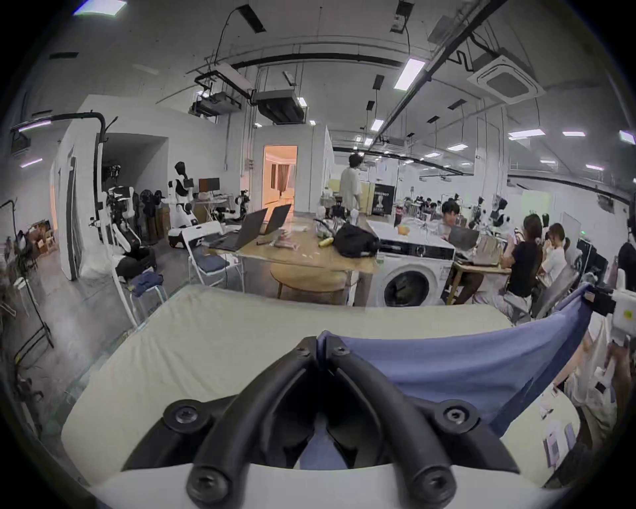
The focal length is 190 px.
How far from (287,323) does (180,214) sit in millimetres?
3226

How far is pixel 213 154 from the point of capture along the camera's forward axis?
438.2 cm

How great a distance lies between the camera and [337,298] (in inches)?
52.52

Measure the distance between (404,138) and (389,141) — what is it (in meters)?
0.768

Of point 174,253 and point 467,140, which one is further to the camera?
point 467,140

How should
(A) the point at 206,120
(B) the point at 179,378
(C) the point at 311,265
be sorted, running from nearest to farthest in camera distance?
(B) the point at 179,378
(C) the point at 311,265
(A) the point at 206,120

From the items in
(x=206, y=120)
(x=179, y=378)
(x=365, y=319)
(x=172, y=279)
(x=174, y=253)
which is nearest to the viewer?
(x=179, y=378)

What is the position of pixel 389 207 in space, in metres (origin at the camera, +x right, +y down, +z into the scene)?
(2.890, -1.920, 7.165)

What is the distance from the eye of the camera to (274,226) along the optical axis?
1320 millimetres

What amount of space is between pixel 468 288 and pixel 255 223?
1.935 metres

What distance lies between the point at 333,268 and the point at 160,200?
397.4cm

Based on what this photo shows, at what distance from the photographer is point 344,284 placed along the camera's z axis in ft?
4.534

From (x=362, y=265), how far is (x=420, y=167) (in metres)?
7.967

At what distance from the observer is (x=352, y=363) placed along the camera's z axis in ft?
0.262

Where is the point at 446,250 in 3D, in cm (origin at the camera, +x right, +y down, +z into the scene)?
(87.3, -3.6, 109.7)

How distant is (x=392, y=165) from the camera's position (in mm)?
6827

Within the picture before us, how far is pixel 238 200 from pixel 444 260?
324.6 centimetres

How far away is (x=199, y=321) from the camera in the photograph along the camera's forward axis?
2.207 ft

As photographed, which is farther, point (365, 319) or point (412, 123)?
point (412, 123)

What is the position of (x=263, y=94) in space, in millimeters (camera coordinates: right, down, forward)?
(-1353, -3994, 3438)

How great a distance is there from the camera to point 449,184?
6.296 m

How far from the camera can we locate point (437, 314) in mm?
858

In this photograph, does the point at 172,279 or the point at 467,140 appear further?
the point at 467,140
